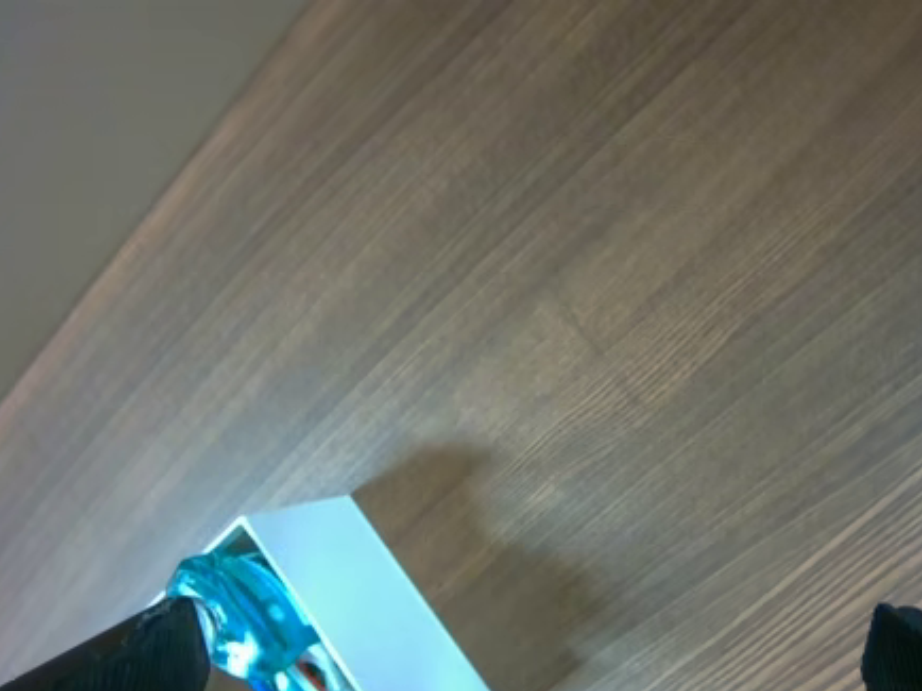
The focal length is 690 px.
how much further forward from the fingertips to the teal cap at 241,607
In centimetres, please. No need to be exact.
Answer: About 19 centimetres
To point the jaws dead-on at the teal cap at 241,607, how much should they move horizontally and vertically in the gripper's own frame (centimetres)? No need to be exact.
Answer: 16 centimetres left; 18 centimetres down
